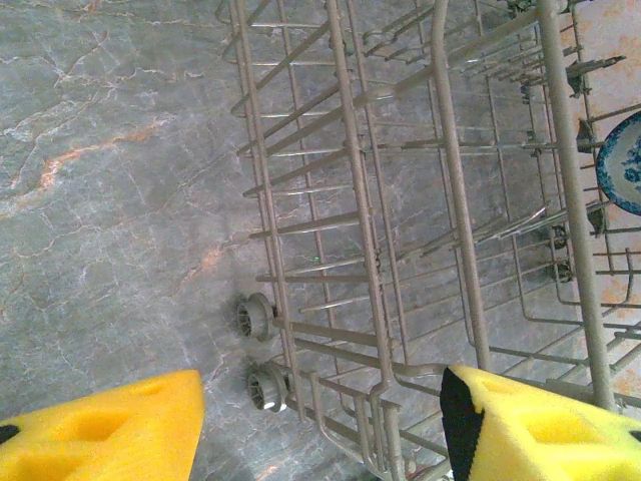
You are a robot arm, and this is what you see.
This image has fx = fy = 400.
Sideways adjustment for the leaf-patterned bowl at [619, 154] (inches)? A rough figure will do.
right: 12 in
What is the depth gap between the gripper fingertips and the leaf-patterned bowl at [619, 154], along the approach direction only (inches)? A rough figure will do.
13 in
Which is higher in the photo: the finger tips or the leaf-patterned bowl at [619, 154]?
the leaf-patterned bowl at [619, 154]
